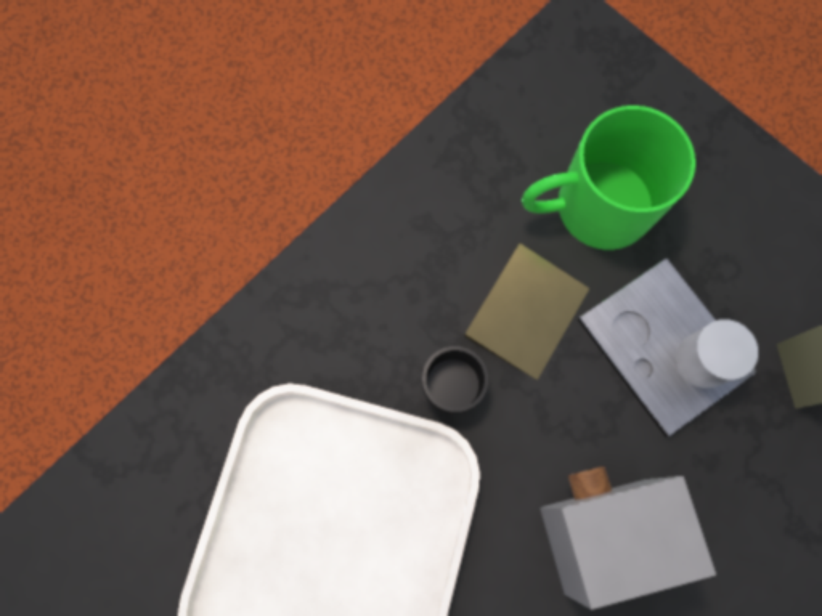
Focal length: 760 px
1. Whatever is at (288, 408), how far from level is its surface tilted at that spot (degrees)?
0
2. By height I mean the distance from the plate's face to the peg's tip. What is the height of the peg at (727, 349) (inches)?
2
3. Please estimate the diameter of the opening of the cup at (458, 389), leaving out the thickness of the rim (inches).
2
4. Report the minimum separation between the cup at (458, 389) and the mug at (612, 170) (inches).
5
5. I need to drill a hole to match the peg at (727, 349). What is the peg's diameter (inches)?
2
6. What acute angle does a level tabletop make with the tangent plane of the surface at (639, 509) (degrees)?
0
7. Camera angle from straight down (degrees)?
14
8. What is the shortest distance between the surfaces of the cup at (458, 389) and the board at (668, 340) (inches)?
4
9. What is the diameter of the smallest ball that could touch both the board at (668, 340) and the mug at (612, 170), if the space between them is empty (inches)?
1
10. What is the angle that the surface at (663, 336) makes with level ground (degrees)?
0
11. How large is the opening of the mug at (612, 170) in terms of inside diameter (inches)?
3
